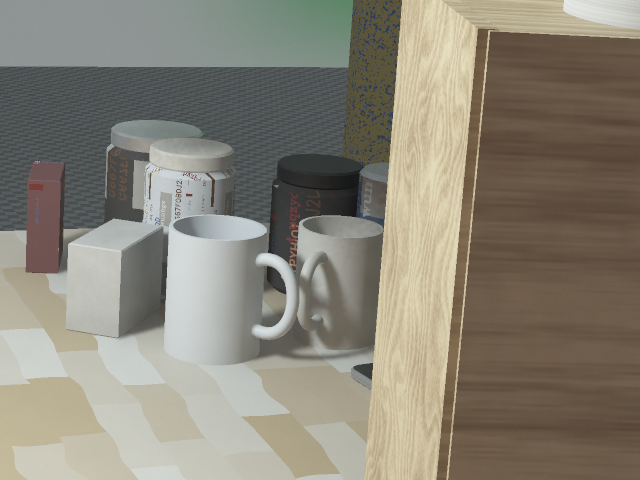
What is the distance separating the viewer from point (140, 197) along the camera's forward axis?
5.023 feet

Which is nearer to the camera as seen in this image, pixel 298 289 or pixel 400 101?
pixel 400 101

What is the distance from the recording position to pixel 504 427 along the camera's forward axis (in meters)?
0.819

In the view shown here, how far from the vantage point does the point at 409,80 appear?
36.81 inches

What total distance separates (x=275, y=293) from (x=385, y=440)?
56.4 cm

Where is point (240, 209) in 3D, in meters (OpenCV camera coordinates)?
(-0.194, -0.074, 4.228)

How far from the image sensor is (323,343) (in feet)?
4.565

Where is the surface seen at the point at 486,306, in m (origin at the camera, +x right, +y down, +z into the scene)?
(0.077, 0.031, 0.801)

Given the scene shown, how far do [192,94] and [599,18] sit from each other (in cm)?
482.8

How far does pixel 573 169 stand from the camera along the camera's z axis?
788mm

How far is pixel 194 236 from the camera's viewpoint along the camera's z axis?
1379mm

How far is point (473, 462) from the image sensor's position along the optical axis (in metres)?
0.822

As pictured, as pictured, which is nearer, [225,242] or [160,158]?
[225,242]

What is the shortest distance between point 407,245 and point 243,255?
41.0 cm

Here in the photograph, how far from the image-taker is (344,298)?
54.36 inches

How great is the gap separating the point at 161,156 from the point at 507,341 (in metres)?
0.685

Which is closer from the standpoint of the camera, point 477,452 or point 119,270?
point 477,452

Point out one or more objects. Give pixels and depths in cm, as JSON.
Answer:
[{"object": "mug", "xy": [338, 281], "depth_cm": 137.6}, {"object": "box", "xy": [45, 217], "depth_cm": 152.4}]
